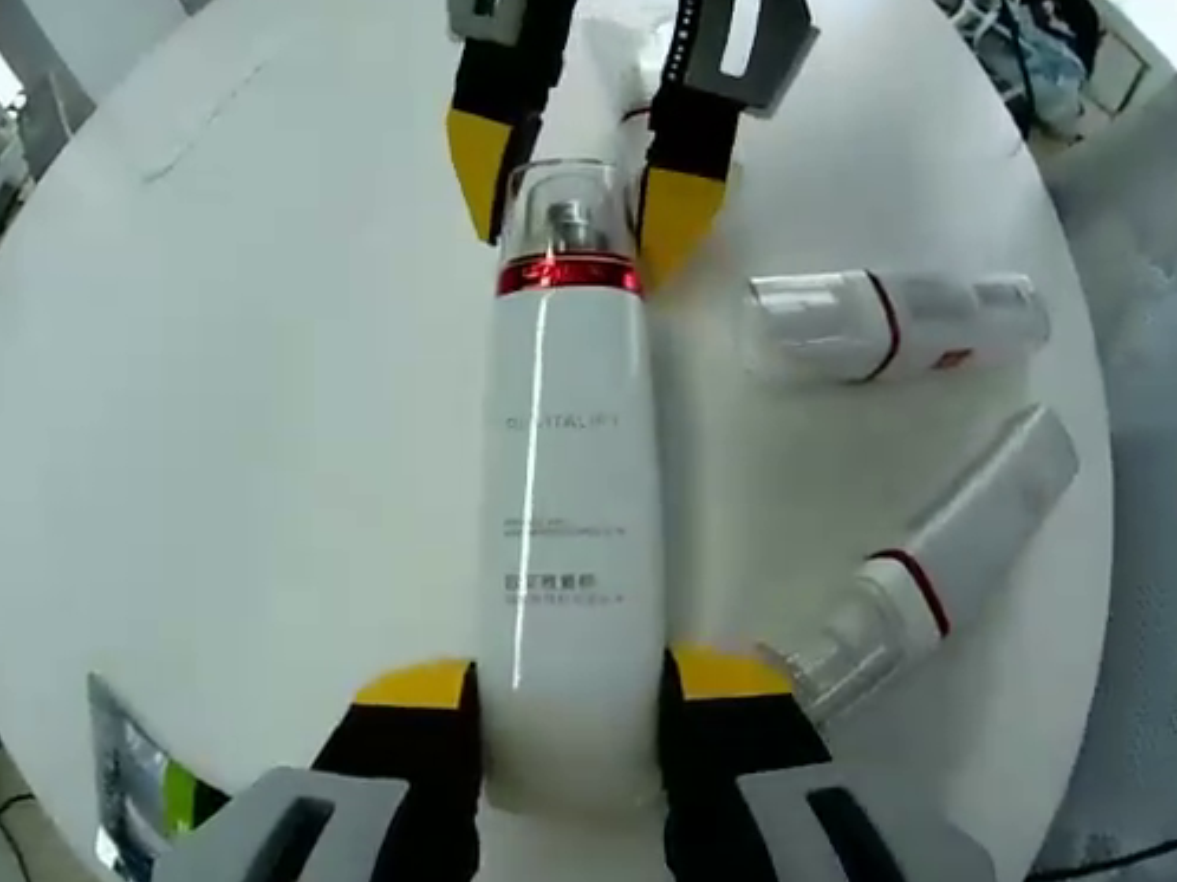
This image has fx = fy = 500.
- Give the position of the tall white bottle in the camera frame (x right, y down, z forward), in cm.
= (-0.2, 1.4, 9.9)
